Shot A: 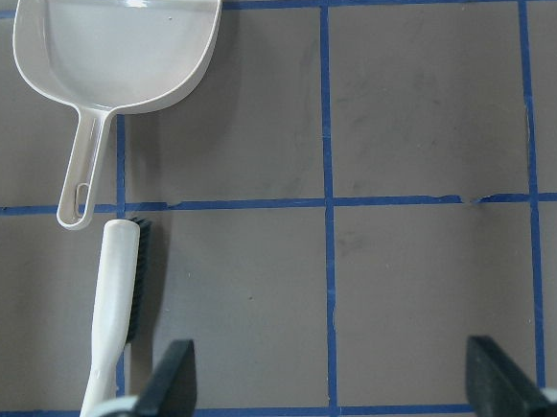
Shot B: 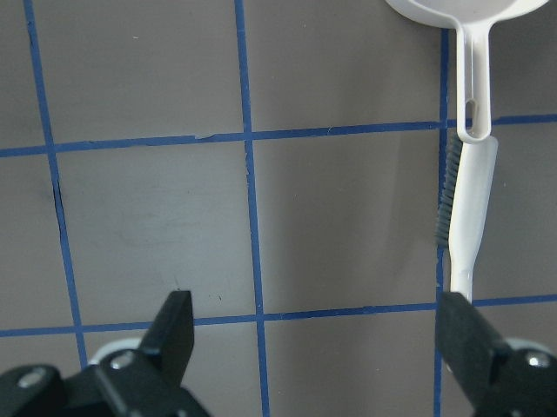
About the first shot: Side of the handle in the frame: left.
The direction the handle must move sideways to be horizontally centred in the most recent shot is left.
